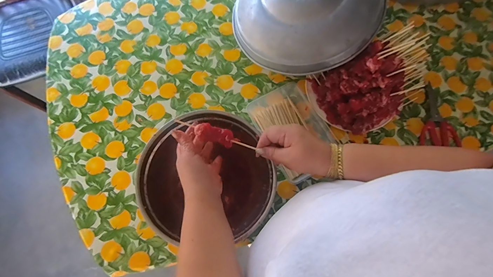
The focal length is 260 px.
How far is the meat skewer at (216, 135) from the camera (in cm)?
46.1
